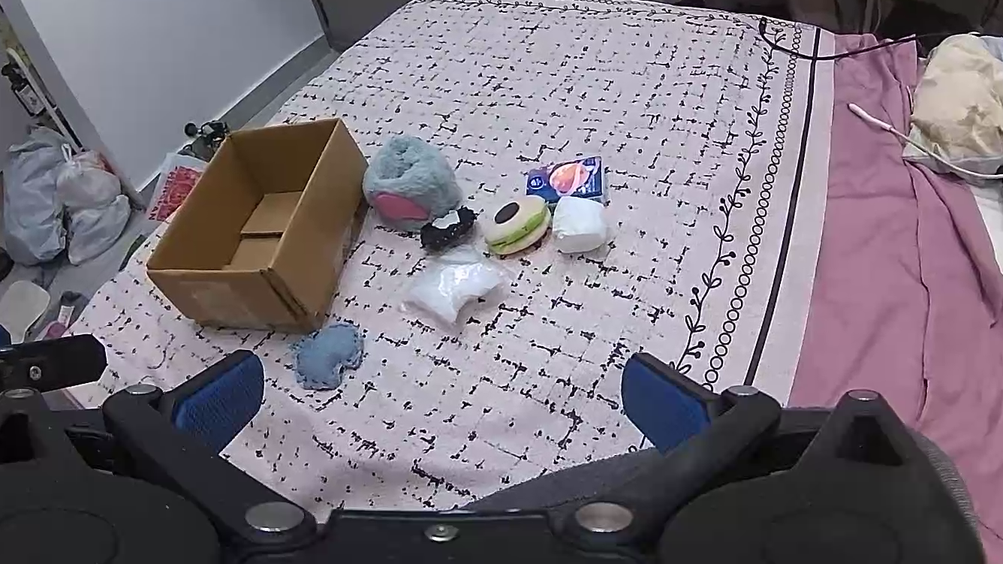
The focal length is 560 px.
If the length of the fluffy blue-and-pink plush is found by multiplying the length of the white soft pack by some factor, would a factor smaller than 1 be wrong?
Yes
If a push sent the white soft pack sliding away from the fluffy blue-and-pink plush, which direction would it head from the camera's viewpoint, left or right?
Right
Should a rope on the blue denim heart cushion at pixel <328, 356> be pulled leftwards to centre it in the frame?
No
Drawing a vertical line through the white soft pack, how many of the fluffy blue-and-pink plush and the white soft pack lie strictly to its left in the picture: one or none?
One
